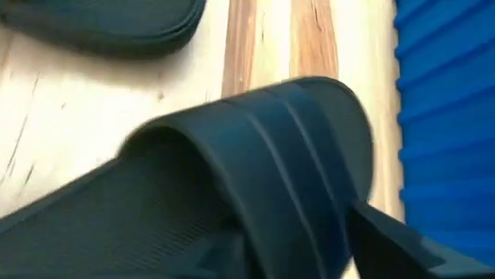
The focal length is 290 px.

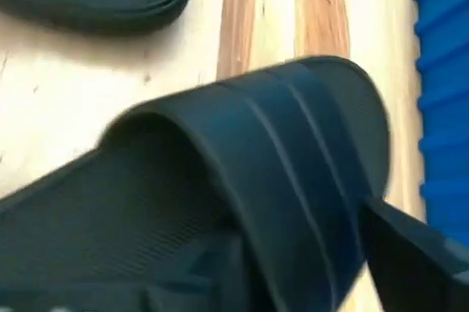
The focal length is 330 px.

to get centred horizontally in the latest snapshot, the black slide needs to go right.
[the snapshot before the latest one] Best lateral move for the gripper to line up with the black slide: left.
